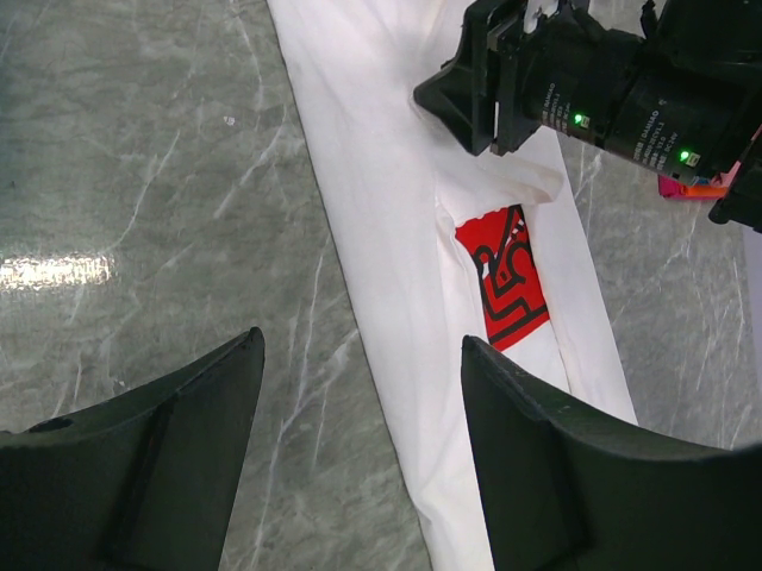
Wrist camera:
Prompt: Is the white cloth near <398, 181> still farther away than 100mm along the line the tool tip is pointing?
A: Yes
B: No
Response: A

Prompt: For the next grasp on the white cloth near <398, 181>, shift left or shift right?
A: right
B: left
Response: A

